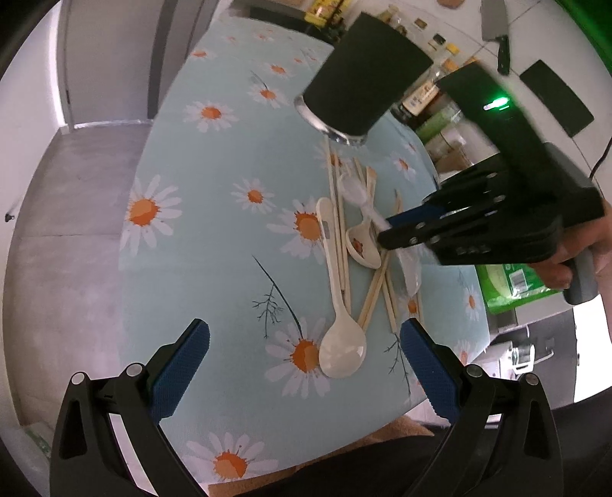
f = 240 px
[request] how far is it the surface at (325, 250) to the surface at (353, 427)
[reply] 150 millimetres
[request] Give me the range from the camera to the surface at (325, 250).
[reply] 199 millimetres
[request] Depth to the surface at (373, 398), please.
[reply] 166 millimetres
[request] What distance is the surface at (353, 427) from the camera at?
[reply] 148 millimetres
[request] How do the surface at (359, 193) and the surface at (377, 135) compare, which is closer to the camera?
[reply] the surface at (359, 193)
[request] Looking at this photo, what's the depth of the surface at (233, 416)?
[reply] 118 millimetres
[request] Depth reading at the surface at (415, 145)?
[reply] 410 millimetres
